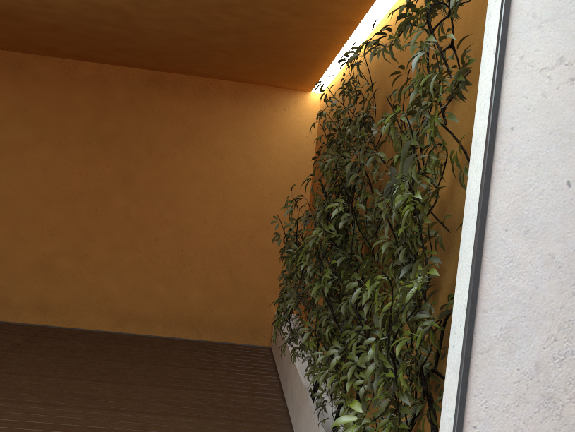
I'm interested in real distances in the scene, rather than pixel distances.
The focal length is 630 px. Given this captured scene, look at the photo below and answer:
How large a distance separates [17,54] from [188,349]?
3.79m

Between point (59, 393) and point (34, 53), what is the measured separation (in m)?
3.96

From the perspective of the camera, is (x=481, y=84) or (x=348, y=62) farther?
(x=348, y=62)

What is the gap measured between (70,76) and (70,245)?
1.90 metres

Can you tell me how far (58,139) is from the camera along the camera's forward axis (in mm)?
7041

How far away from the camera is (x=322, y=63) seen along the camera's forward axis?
19.2ft

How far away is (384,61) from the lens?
4.10 m

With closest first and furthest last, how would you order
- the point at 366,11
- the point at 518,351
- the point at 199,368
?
the point at 518,351
the point at 366,11
the point at 199,368

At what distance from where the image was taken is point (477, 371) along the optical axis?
1.60 metres

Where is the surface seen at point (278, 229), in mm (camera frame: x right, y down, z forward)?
(-107, 151, 7279)

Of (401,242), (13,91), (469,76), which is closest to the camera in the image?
(401,242)

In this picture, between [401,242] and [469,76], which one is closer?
[401,242]

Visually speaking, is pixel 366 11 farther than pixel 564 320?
Yes

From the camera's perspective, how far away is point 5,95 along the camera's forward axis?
6983 millimetres

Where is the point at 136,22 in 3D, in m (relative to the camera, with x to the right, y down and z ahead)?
(-1.25, -1.61, 5.17)

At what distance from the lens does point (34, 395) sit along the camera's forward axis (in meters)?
4.69

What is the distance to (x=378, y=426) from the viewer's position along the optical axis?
211 centimetres

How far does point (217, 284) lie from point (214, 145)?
1601mm

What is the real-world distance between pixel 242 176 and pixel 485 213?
575 centimetres

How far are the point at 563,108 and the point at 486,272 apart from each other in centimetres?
47

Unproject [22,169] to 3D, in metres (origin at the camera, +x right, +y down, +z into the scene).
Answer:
(-2.97, -0.52, 7.01)

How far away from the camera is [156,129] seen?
23.4 ft

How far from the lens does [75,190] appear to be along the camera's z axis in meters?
7.07
